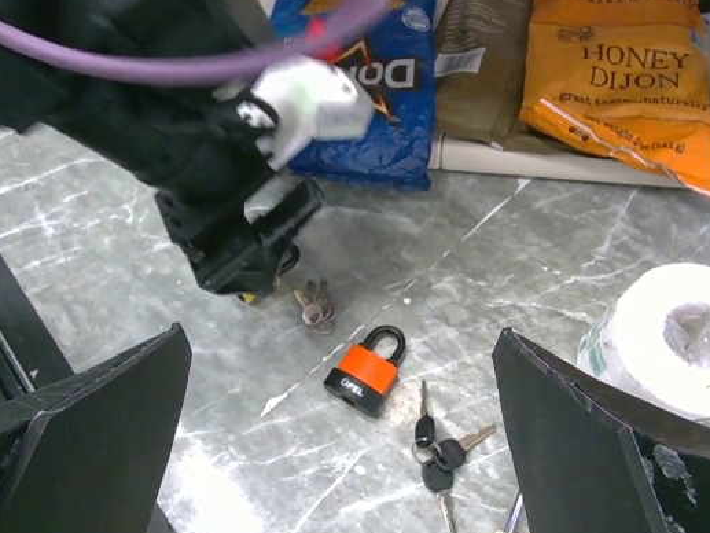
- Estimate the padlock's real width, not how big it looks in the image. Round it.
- Approx. 4 centimetres.
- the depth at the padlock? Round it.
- Approx. 41 centimetres.
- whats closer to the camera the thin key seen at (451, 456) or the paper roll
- The paper roll.
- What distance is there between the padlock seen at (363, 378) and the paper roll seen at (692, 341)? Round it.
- Approx. 22 centimetres.
